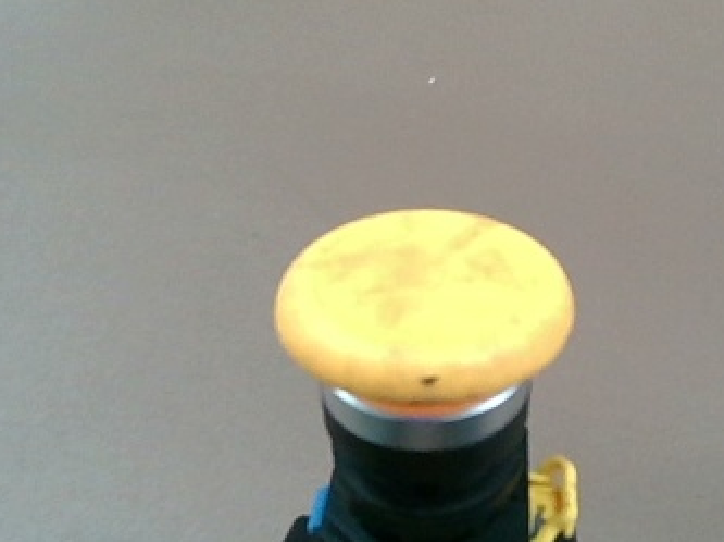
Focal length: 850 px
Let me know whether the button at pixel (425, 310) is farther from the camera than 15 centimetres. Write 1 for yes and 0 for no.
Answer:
0
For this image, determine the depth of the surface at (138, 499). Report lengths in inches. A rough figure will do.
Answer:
9 inches.
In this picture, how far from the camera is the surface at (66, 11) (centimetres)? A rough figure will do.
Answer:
42 centimetres.
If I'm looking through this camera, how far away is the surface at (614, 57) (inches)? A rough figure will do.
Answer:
14 inches.
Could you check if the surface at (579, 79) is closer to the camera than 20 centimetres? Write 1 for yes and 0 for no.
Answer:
0
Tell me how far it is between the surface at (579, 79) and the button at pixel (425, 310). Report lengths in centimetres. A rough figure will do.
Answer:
26 centimetres.
